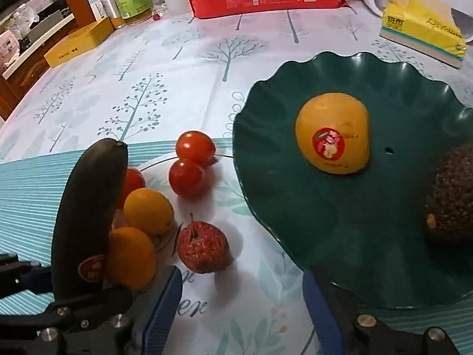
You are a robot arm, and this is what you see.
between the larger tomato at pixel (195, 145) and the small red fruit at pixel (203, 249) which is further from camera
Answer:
The larger tomato.
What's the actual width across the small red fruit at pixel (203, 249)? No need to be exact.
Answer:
30 mm.
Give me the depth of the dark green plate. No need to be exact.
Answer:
148 mm.
